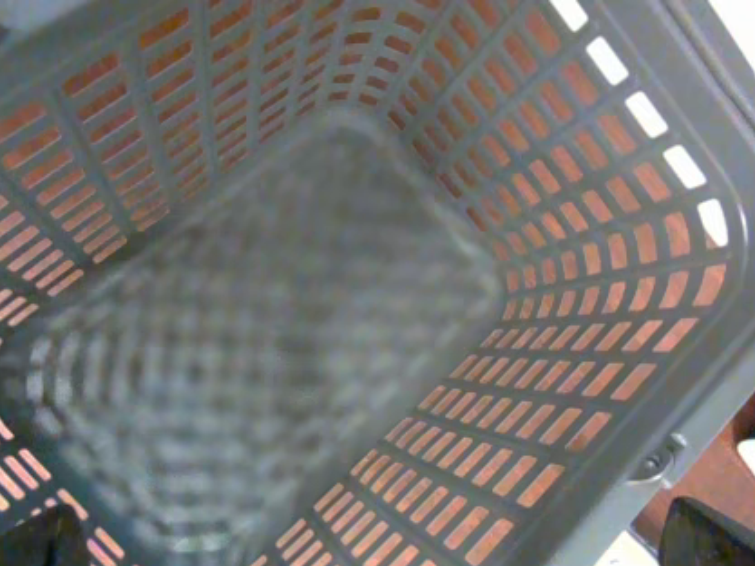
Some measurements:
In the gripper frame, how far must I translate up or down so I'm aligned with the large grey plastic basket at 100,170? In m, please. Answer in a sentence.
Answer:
In the tool frame, the up-or-down offset from the tool line to the large grey plastic basket at 100,170 is 0.011 m up.
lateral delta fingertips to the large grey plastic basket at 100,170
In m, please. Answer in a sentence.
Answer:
Taken left-right from the claw, the large grey plastic basket at 100,170 is located 0.146 m left.
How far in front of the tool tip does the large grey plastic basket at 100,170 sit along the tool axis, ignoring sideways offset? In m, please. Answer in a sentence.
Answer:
Depth-wise, along the approach, the large grey plastic basket at 100,170 lies in front of the fingers by 0.241 m.
